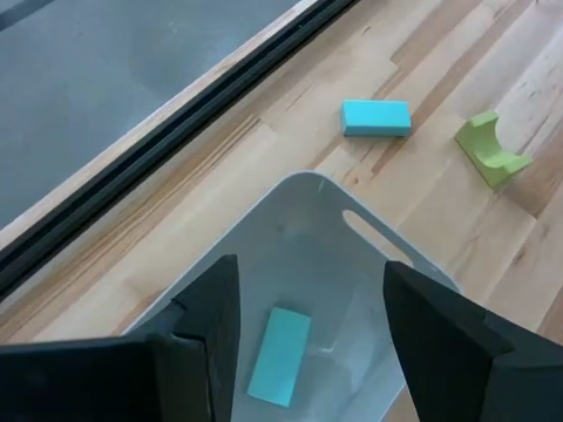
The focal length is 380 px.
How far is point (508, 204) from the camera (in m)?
0.341
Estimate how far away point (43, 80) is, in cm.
133.6
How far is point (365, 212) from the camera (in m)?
0.239
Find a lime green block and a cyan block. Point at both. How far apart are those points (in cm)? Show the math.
Lime green block: at (500, 164), depth ≈ 33.1 cm
Cyan block: at (372, 117), depth ≈ 34.1 cm
Offset across the image ≈ 11.8 cm
Depth offset = 34.1 - 33.1 = 1.0 cm
Straight-line distance = √(offset across the image² + depth offset²) = √(11.8² + 1.0²) = 11.8 cm
